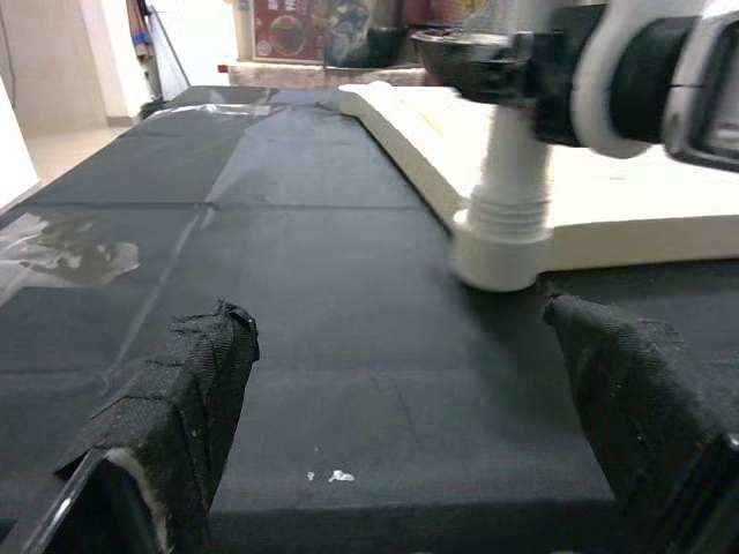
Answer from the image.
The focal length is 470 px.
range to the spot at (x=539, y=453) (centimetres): 18.2
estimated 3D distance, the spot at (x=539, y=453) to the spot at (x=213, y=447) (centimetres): 14.4
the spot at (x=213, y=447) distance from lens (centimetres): 7.9
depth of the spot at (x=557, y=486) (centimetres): 16.9
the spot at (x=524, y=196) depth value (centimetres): 24.4
